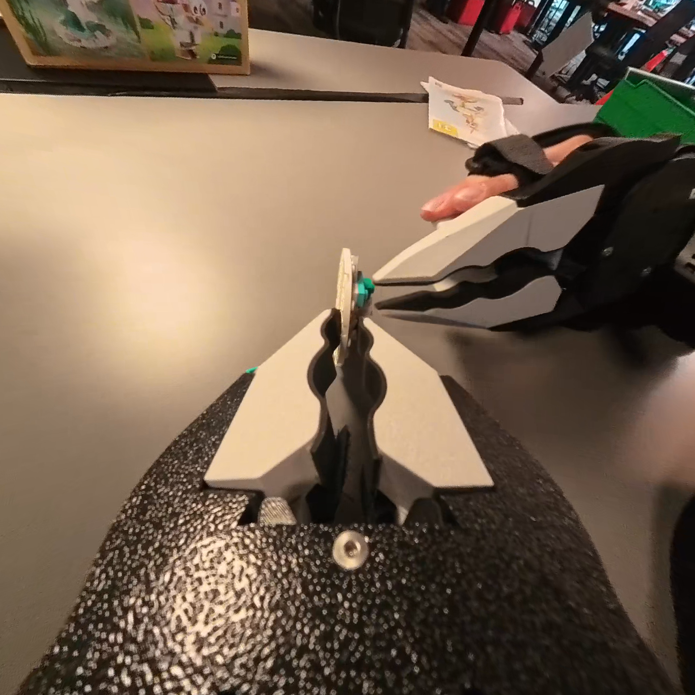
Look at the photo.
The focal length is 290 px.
Input: Checking: how far is the spot at column 114, row 155 from my camera right now (centimetres)?
Output: 21.7 centimetres.
Input: If you measured straight from the spot at column 635, row 551 to the spot at column 291, row 227 with a ruler, what would you get (centimetres)?
Output: 30.6 centimetres.
Input: What is the depth value of the spot at column 661, row 255 (centimetres)?
Output: 15.6 centimetres.
Input: What's the z-distance of the spot at column 345, row 129 from the camera (centimetres)?
Output: 32.7 centimetres.
Input: For this image, determine the depth of the spot at column 369, row 57. In centimetres, please.
Output: 45.5 centimetres.
